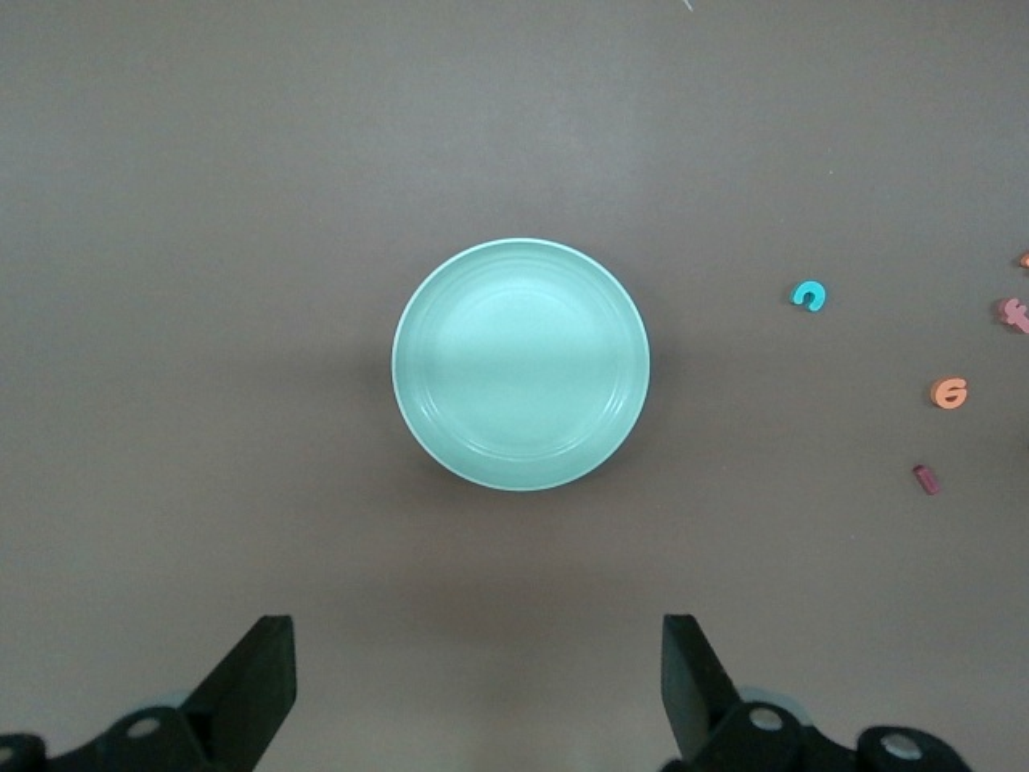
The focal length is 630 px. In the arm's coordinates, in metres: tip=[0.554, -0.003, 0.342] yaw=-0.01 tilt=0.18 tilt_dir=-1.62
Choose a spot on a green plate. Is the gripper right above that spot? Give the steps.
Green plate: pixel (523, 354)
Spot straight below the gripper: (509, 355)
Gap right in the picture ≈ 0.011 m
Gap up in the picture ≈ 0.000 m
Picture right, in the arm's axes = (cos(yaw), sin(yaw)) = (cos(-0.01), sin(-0.01)) = (1.000, -0.010)
Picture up, in the arm's axes = (-sin(yaw), cos(yaw)) = (0.010, 1.000)
Move = gap right * picture right + gap up * picture up = 0.011 * (1.000, -0.010) + 0.000 * (0.010, 1.000) = (0.011, 0.000) m
Goal = tip + move = (0.554, -0.003) + (0.011, 0.000) = (0.565, -0.003) m
Length of the move = sqrt(0.011^2 + 0.000^2) = 0.011 m
Lined up (within 0.02 m)? 0.011 < 0.02, so yes
